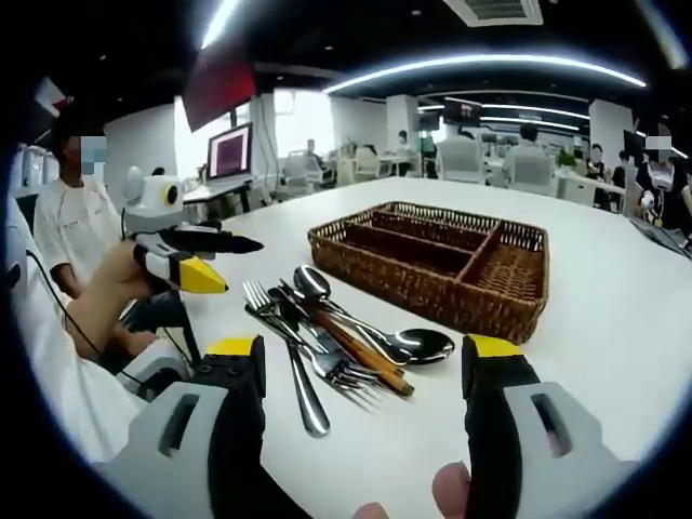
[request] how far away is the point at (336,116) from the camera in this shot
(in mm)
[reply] Around 4675 mm
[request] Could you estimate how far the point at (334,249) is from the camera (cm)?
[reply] Around 32.8 cm
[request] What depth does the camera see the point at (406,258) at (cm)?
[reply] Around 35.1 cm
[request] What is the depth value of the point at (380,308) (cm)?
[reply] Around 26.5 cm
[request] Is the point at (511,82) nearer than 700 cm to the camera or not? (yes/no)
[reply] Yes
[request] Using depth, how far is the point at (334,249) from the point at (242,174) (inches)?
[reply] Around 28.2 in
